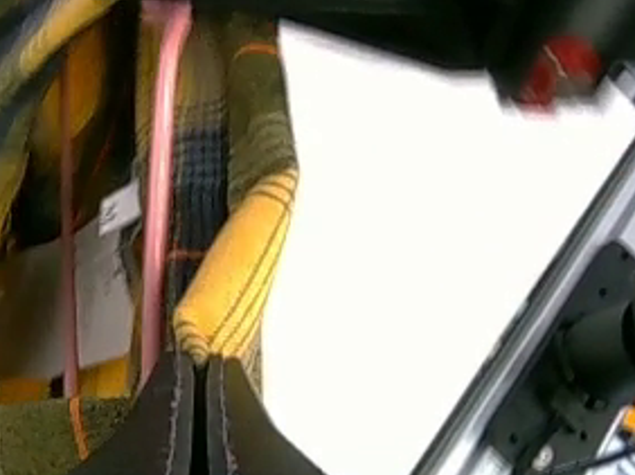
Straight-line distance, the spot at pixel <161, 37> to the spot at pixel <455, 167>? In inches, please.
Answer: Measured point to point, the spot at pixel <161, 37> and the spot at pixel <455, 167> are 18.7 in apart.
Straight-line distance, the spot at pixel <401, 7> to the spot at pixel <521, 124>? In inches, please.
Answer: Measured point to point, the spot at pixel <401, 7> and the spot at pixel <521, 124> are 21.0 in apart.
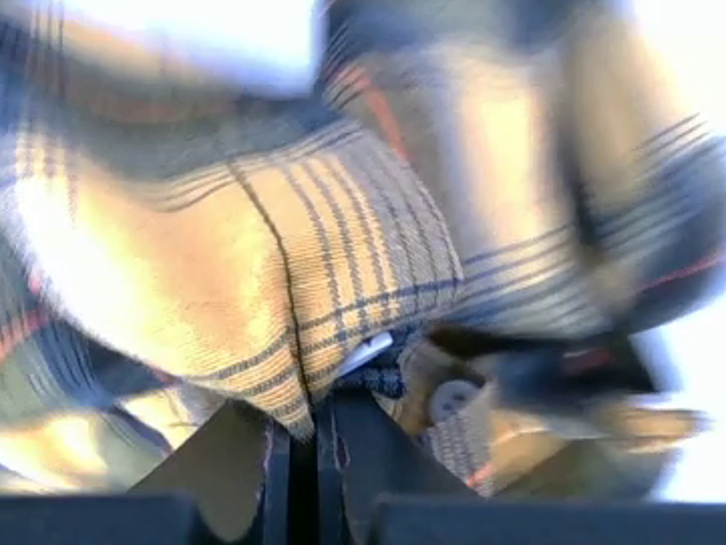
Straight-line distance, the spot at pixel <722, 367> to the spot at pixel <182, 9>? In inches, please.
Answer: Measured point to point, the spot at pixel <722, 367> and the spot at pixel <182, 9> are 12.4 in apart.
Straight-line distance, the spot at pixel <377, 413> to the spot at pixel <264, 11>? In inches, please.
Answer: Measured point to point, the spot at pixel <377, 413> and the spot at pixel <264, 11> are 12.7 in apart.
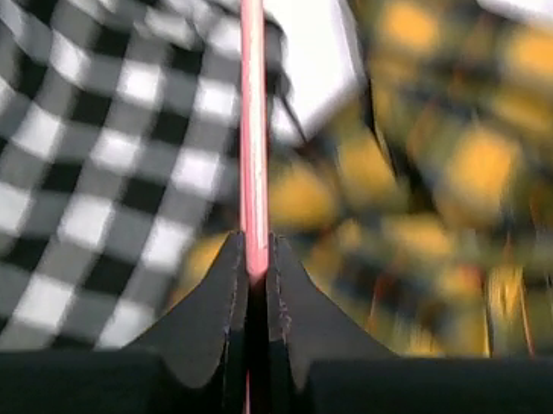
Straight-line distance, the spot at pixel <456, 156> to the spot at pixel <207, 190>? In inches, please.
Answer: Measured point to point, the spot at pixel <456, 156> and the spot at pixel <207, 190> are 9.1 in apart.
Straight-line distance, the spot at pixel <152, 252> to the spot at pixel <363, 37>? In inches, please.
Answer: Measured point to point, the spot at pixel <152, 252> and the spot at pixel <363, 37> are 12.0 in apart.
